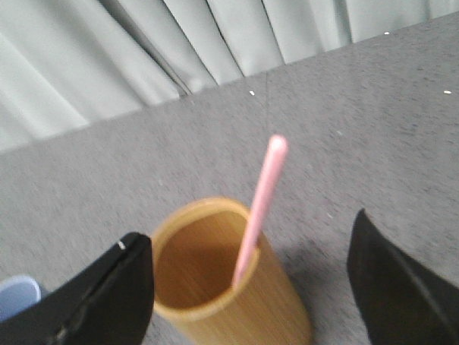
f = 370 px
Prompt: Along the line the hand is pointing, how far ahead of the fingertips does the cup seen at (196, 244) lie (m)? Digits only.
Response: 0.137

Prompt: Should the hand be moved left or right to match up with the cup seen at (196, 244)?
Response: left

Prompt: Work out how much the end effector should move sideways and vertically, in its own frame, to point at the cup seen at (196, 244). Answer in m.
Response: left: 0.037 / down: 0.089

